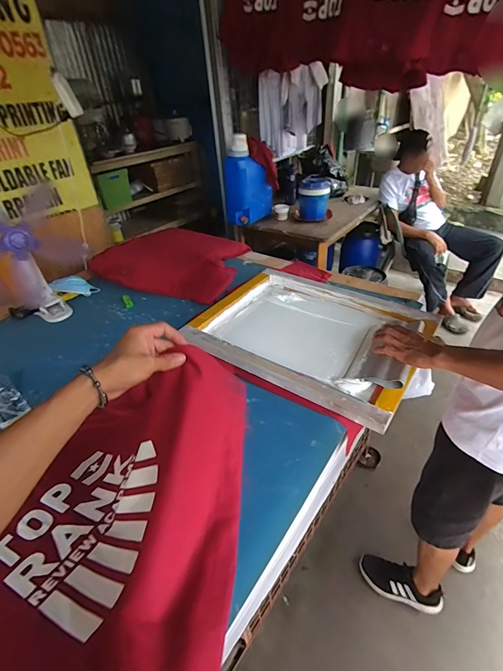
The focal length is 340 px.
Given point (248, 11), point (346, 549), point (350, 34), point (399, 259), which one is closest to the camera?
point (346, 549)

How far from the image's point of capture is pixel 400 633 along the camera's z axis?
1037mm

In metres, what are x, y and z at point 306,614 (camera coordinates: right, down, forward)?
(0.187, 0.944, 1.117)

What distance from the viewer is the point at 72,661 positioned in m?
0.348

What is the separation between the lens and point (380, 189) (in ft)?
7.728

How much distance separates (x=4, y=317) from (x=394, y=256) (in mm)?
2323

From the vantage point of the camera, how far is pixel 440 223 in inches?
91.02

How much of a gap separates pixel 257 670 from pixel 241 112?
8.858 feet

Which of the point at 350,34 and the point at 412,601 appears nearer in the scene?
the point at 412,601

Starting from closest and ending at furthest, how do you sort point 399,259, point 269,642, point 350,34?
point 269,642 → point 350,34 → point 399,259

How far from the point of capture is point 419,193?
2.289 m

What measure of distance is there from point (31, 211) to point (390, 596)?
1.876m

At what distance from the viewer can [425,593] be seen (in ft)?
3.558

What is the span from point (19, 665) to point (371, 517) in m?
1.233

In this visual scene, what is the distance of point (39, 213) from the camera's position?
1329mm

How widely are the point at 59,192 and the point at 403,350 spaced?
1.372 m

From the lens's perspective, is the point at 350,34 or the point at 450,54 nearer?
the point at 450,54

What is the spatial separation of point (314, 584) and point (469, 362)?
109.4 centimetres

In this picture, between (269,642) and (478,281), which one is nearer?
(269,642)

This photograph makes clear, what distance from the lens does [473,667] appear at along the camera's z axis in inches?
39.17

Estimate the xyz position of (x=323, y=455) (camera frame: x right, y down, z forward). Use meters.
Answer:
(0.146, 0.242, 0.674)

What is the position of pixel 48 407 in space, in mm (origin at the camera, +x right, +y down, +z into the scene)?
(-216, 78, 368)

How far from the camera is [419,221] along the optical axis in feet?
7.511
